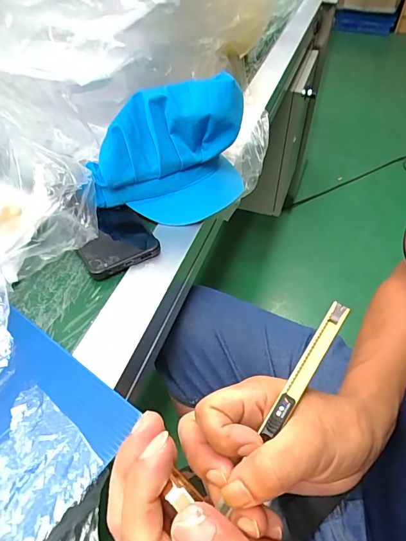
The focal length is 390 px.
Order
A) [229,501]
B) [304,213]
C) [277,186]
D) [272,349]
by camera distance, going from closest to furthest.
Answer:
[229,501], [272,349], [277,186], [304,213]

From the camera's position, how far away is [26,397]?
301 millimetres

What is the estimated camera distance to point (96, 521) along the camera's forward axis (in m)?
0.285

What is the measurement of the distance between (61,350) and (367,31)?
252.5 cm

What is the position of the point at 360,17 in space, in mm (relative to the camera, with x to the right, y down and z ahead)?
(856, -1378, 2121)

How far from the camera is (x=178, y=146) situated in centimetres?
41.7

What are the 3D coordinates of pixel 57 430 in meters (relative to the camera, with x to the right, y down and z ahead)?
(-0.107, 0.118, 0.287)

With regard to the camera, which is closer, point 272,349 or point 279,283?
point 272,349

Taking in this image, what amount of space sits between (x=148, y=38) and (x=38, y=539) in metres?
0.435

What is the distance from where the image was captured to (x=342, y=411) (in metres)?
0.231

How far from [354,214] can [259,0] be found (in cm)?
119.1

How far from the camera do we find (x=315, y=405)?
22.8 centimetres

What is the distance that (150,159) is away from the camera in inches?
16.55

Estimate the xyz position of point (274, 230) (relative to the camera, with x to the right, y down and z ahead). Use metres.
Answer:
(0.262, -0.147, 1.421)

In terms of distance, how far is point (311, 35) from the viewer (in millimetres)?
936

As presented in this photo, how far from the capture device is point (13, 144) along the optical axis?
15.70 inches

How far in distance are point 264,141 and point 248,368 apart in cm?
32.9

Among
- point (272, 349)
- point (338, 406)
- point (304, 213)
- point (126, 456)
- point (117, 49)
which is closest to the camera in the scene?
point (126, 456)

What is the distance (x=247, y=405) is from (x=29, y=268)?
0.899ft

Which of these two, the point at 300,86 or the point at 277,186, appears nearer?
the point at 300,86

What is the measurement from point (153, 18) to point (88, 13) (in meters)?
0.078

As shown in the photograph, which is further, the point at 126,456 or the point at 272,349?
the point at 272,349

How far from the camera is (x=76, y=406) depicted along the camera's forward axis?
0.302m
